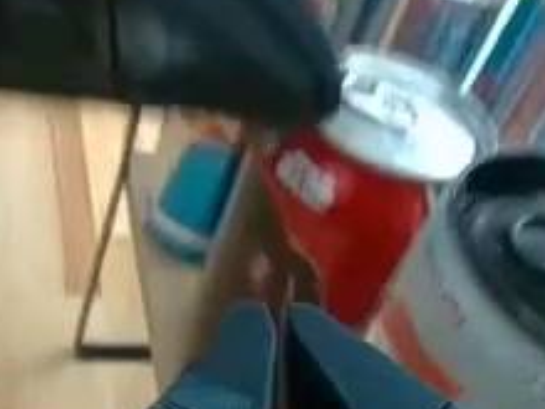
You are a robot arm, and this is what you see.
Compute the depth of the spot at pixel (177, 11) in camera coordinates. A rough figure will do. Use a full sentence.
Measured from the camera, the spot at pixel (177, 11) is 117 mm away.
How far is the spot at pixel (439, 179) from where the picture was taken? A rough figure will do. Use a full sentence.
The distance between the lens and the spot at pixel (439, 179) is 195 mm.
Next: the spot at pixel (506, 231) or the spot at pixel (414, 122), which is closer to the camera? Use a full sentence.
For the spot at pixel (506, 231) versus the spot at pixel (414, 122), closer to the camera is the spot at pixel (506, 231).
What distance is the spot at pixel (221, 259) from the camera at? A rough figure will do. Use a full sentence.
The z-distance from the camera to the spot at pixel (221, 259) is 235 mm.
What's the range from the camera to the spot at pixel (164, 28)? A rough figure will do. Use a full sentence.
From the viewpoint of this photo, the spot at pixel (164, 28) is 120 mm away.
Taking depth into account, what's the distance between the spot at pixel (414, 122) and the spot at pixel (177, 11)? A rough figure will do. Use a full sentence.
As the crow flies, the spot at pixel (414, 122) to the spot at pixel (177, 11) is 106 mm.
